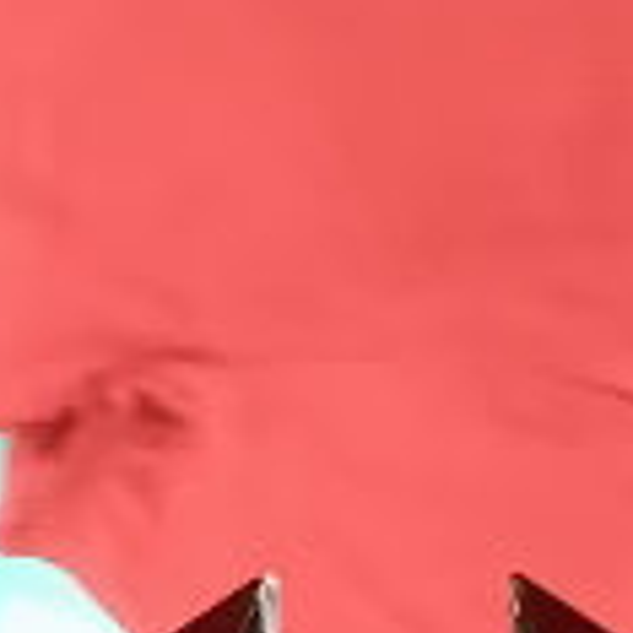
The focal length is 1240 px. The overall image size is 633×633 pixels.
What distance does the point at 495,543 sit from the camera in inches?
13.37

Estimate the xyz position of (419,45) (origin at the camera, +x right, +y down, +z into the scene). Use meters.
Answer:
(0.023, -0.061, 0.289)

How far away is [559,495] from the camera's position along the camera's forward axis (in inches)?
12.75

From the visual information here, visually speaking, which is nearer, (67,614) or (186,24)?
(186,24)

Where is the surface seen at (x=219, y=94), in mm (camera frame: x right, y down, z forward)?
(-25, -56, 320)

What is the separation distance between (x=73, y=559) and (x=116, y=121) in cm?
17.1

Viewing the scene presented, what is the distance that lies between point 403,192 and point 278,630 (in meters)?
0.16

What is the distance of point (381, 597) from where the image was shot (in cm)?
36.8

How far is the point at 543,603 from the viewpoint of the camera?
5.97 inches

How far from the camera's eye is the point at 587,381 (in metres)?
0.31

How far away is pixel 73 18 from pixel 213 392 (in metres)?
0.11

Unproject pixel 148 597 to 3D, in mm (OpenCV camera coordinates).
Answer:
(-58, 97, 423)

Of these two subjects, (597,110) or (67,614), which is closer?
(597,110)

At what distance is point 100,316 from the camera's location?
1.235 ft

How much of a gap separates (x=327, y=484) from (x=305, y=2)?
13.9cm

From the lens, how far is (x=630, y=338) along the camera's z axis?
0.30 meters

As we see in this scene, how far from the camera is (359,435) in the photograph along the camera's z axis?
35.1 centimetres

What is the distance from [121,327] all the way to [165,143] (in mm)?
66

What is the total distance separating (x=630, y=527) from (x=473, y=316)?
0.07 meters

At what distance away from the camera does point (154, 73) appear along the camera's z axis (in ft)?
1.07
